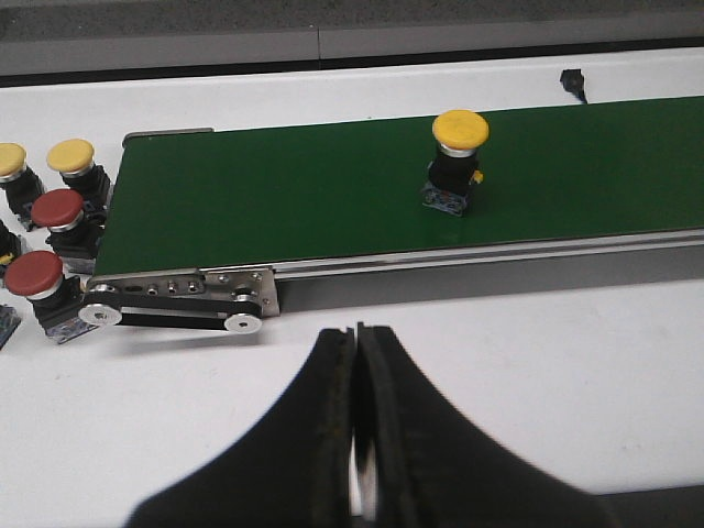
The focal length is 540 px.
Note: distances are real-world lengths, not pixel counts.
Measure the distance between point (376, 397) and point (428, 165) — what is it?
1.234 feet

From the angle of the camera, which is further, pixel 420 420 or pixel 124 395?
pixel 124 395

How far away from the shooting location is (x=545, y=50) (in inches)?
25.94

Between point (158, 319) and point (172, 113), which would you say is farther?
point (172, 113)

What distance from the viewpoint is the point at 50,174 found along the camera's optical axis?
54.4 centimetres

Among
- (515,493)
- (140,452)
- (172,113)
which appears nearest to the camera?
(515,493)

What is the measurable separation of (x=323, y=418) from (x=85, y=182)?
0.46 m

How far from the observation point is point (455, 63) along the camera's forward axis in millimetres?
652

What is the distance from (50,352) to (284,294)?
186 mm

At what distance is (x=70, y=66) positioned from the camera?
2.071 ft

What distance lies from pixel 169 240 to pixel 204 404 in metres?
0.12

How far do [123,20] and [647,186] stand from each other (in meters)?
0.54

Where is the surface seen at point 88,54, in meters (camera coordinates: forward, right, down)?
(0.618, -0.300, -0.210)

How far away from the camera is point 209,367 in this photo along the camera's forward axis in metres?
0.42

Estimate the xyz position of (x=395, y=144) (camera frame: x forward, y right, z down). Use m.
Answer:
(0.465, 0.037, -0.082)

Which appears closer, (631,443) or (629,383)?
(631,443)

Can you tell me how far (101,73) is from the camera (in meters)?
0.64

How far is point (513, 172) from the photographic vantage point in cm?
44.2

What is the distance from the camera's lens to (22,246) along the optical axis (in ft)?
1.54

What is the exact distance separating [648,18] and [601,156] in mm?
296

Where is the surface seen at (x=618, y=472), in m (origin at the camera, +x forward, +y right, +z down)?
(0.367, 0.180, 0.157)

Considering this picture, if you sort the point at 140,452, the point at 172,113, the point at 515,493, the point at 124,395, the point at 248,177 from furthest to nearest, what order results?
the point at 172,113 > the point at 248,177 > the point at 124,395 > the point at 140,452 > the point at 515,493

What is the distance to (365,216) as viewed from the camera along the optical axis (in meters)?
0.42
